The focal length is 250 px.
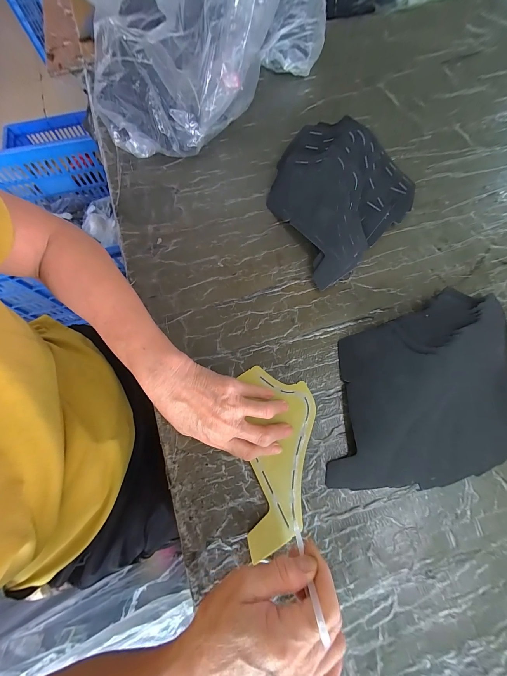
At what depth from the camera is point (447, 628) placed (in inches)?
9.48

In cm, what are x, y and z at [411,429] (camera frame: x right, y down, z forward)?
(17.2, 10.0, 27.3)

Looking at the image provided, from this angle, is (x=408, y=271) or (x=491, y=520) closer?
(x=491, y=520)

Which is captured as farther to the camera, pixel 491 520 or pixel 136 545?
pixel 136 545

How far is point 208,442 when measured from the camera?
0.25 m

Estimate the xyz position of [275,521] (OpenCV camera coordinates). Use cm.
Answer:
(2.3, 19.3, 26.3)

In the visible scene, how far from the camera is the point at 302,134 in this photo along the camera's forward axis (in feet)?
1.27

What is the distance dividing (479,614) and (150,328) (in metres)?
0.43

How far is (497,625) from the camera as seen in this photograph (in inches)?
9.56

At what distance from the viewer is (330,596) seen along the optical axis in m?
0.18

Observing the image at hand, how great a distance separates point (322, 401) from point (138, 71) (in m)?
0.50

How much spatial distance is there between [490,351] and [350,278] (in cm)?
18.1

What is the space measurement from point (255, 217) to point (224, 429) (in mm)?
311

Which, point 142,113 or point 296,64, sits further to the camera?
point 296,64

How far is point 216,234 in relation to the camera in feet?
1.23

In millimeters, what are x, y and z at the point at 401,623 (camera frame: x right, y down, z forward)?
(143, 276, 242)

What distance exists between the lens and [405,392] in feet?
0.92

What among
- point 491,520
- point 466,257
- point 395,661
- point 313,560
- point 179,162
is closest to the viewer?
point 313,560

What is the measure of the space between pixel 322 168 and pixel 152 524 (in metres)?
0.55

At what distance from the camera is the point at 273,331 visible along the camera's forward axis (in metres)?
0.33

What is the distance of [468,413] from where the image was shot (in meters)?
0.27

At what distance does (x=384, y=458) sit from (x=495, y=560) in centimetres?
14.7

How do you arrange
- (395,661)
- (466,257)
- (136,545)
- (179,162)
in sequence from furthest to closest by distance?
(179,162), (466,257), (136,545), (395,661)
